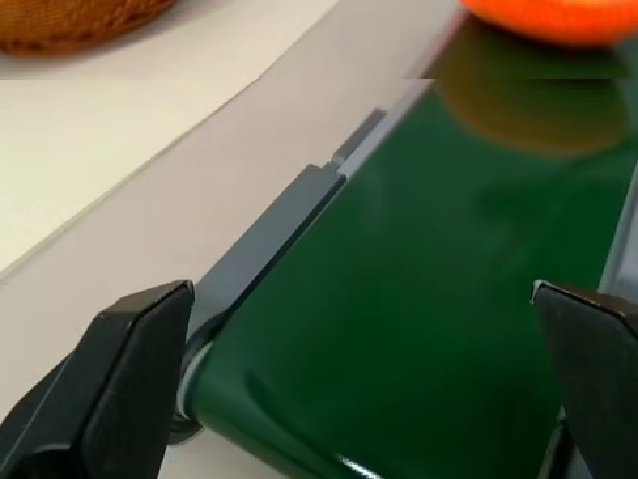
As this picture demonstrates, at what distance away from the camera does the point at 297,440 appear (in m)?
0.105

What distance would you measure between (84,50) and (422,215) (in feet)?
1.003

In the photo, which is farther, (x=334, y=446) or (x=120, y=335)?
(x=334, y=446)

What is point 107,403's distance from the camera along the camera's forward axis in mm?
62

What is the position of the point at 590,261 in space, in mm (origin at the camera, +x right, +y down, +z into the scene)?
(71, 6, 135)

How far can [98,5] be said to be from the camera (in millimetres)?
345

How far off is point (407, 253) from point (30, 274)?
166 mm

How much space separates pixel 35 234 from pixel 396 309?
0.608ft

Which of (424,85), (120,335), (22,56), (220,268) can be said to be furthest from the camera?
(22,56)

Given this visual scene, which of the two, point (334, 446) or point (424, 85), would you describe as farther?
point (424, 85)

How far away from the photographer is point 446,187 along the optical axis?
163 mm

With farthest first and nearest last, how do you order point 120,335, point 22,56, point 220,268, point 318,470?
1. point 22,56
2. point 220,268
3. point 318,470
4. point 120,335

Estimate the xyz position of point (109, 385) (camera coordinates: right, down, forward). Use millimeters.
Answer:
(-26, 18, 63)

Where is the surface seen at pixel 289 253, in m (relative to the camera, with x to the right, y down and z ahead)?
(-0.008, 0.004, 0.145)

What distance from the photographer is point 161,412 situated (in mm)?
80

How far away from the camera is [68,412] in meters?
0.060

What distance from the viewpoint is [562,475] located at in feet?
0.304

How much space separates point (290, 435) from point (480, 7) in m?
0.207

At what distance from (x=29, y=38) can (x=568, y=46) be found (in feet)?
1.079

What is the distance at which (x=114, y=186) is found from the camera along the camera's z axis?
0.843ft

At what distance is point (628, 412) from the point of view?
0.072 meters

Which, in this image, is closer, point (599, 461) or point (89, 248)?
point (599, 461)

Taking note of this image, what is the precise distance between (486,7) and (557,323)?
7.21 inches
